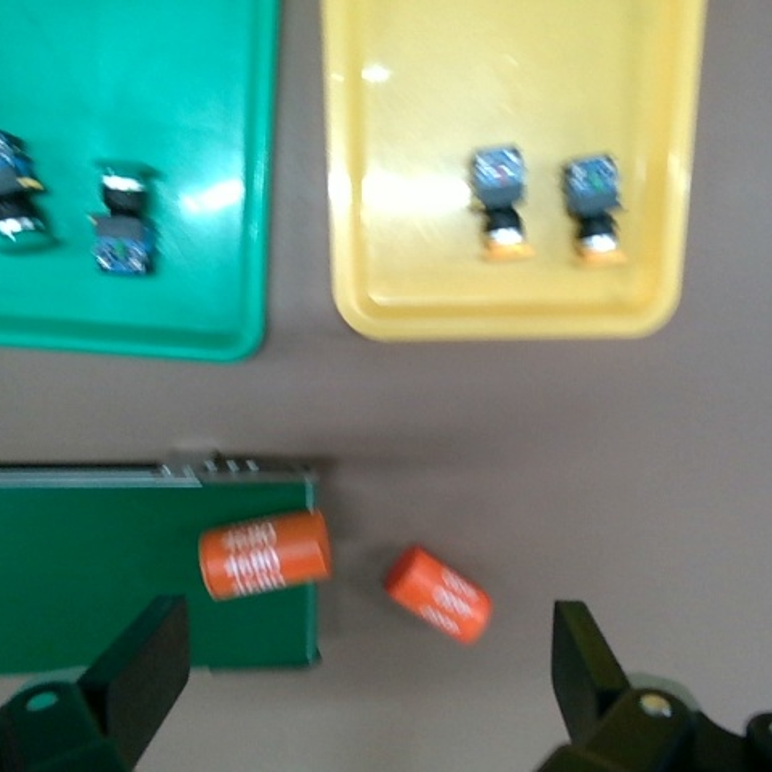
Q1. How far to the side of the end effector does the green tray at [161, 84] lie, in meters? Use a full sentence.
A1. Compared with the fingertips, the green tray at [161, 84] sits off to the side by 0.170 m left.

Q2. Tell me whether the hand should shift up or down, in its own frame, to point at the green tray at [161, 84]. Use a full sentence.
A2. In the end effector's frame, the vertical direction toward the green tray at [161, 84] is up.

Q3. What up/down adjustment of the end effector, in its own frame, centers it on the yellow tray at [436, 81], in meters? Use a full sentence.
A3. The up/down offset of the yellow tray at [436, 81] from the tool axis, in the gripper's frame, is 0.251 m up.

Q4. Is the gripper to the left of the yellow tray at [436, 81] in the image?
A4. Yes

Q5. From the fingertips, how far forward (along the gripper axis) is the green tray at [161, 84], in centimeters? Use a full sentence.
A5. The approach depth from the fingertips to the green tray at [161, 84] is about 31.0 cm.

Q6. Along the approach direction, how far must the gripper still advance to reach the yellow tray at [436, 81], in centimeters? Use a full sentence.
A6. Counting only the direction the gripper points, the yellow tray at [436, 81] is ahead of the jaw tips by 32.5 cm.

